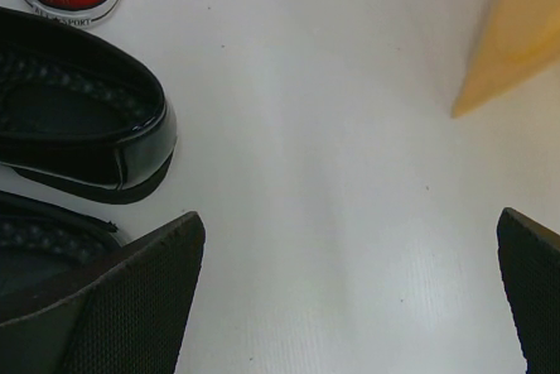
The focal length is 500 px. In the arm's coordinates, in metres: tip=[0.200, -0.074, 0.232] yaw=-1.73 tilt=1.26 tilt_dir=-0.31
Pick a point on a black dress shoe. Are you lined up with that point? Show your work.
Black dress shoe: at (43, 99)
Where the gripper would land, going straight down: (213, 287)
Error right in the image ≈ -0.118 m
Error up in the image ≈ 0.105 m
Image right, in the arm's axes = (cos(yaw), sin(yaw)) = (cos(-1.73), sin(-1.73)) = (-0.159, -0.987)
Image up, in the arm's axes = (-sin(yaw), cos(yaw)) = (0.987, -0.159)
Move = error right · image right + error up · image up = -0.118 · (-0.159, -0.987) + 0.105 · (0.987, -0.159) = (0.122, 0.100) m
New position = tip + move = (0.200, -0.074) + (0.122, 0.100) = (0.322, 0.026) m
Distance to move = √(0.122² + 0.100²) = 0.158 m
Lined up (within 0.02 m)? 0.158 ≥ 0.02, so no
